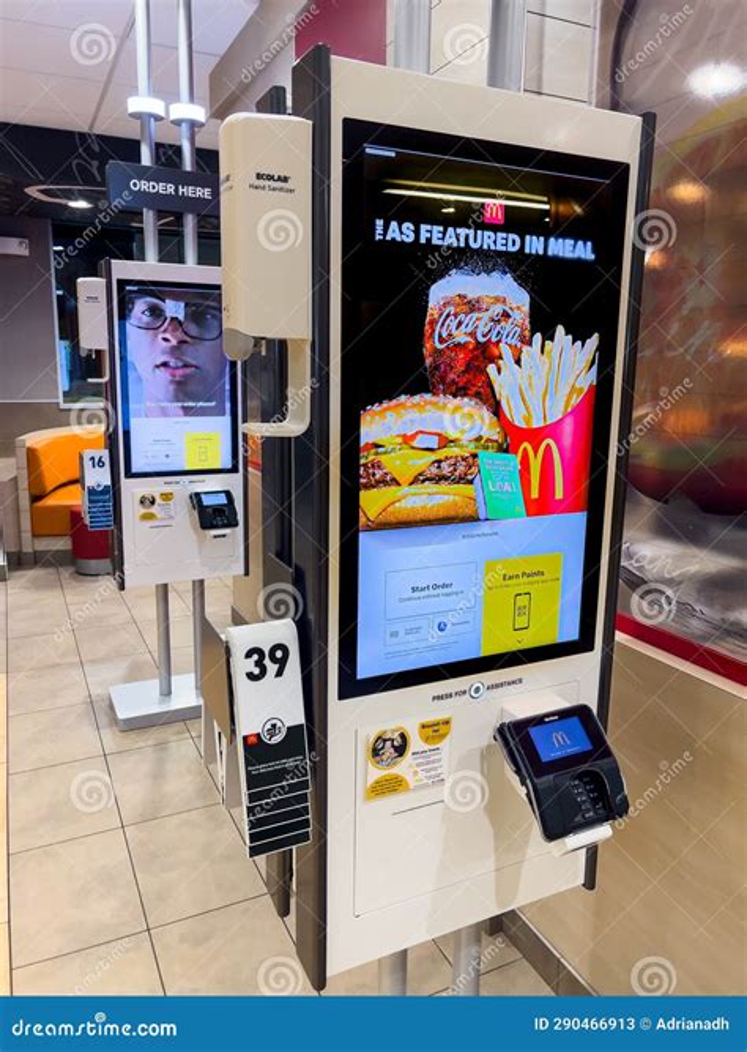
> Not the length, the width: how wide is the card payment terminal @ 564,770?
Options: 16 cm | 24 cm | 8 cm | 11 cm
16 cm
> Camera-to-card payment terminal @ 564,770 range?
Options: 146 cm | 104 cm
146 cm
